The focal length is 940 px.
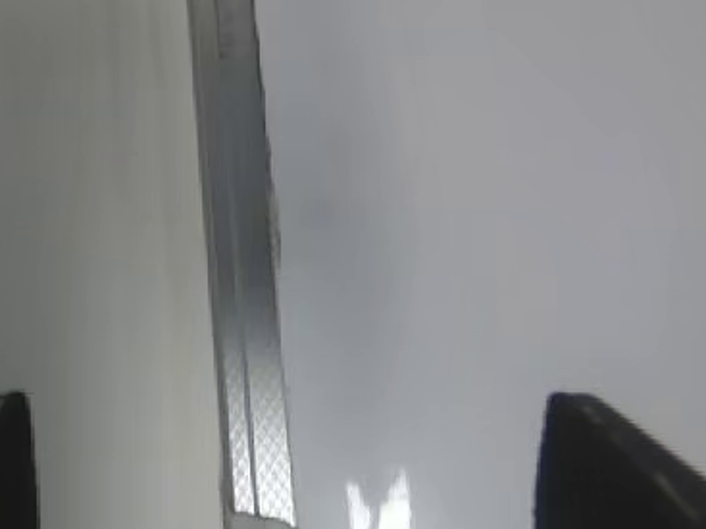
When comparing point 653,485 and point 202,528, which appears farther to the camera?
point 202,528

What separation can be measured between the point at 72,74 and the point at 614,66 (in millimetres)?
160

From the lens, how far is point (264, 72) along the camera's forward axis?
0.903 feet

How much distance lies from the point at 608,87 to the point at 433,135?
0.05 meters

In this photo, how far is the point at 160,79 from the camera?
273 mm

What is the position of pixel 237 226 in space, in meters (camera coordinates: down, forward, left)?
(-0.011, 0.272, 0.033)

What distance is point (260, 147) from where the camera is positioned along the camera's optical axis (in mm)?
274

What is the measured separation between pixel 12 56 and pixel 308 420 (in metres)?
0.14

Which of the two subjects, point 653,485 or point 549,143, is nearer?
point 653,485

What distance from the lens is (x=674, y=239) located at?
288 mm

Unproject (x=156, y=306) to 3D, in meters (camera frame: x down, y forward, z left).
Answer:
(0.012, 0.270, 0.057)

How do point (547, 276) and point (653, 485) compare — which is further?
point (547, 276)

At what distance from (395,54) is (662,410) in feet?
0.42

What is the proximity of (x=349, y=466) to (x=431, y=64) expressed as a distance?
119 mm

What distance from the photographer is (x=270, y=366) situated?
0.27 metres

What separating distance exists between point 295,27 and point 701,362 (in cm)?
15.2

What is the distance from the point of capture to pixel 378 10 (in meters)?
0.28

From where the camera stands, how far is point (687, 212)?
28.9 cm

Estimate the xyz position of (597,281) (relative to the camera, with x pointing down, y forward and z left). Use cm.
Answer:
(0.5, 28.5, -7.0)

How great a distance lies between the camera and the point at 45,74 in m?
0.27

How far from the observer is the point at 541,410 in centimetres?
28.2
